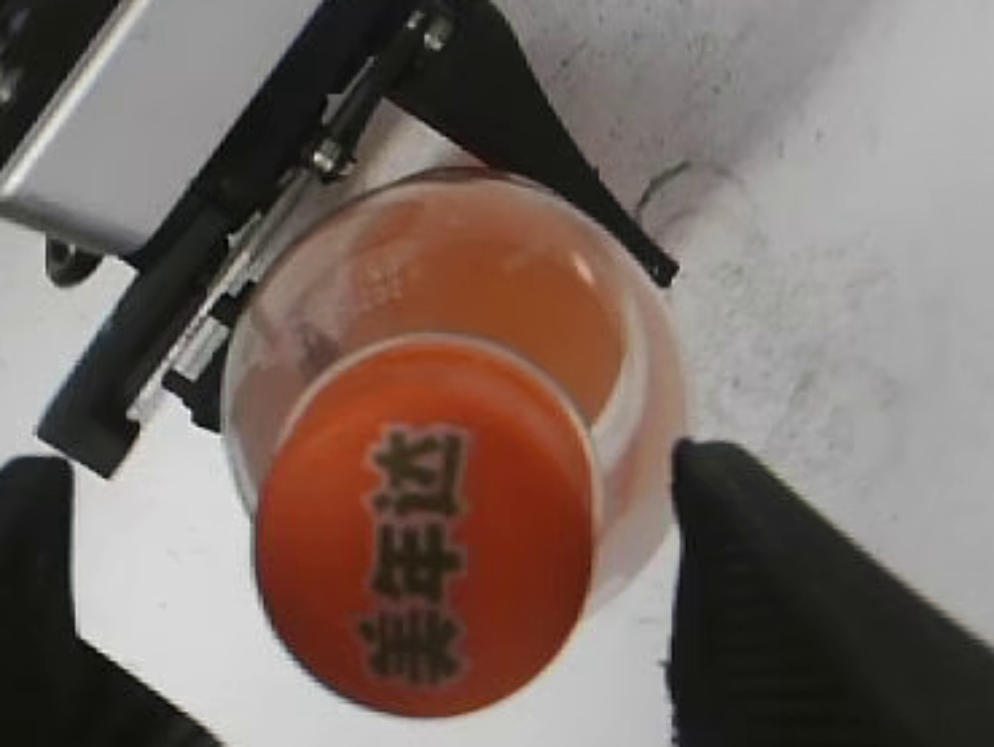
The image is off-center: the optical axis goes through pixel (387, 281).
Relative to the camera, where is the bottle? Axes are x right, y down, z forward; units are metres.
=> (0.005, 0.010, 0.108)
